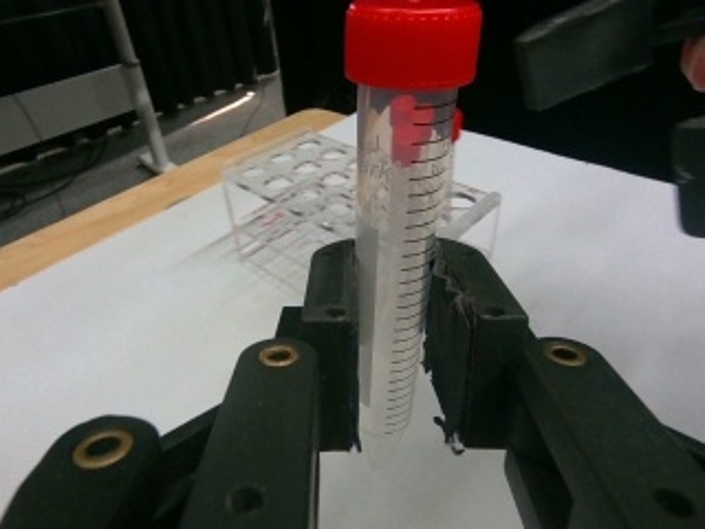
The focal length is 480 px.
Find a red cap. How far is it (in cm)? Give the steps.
Pixel: (410, 38)
Edge pixels: (346, 45), (476, 45)
Apparent size = 476 − 346 = 130 px
Physical size ≈ 1.9 cm
Distance from the camera = focal length × physical size ÷ apparent size = 480 × 1.9 ÷ 130 = 7.0 cm
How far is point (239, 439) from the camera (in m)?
0.06
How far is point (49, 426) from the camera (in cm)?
24.5
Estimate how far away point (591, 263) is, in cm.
32.4
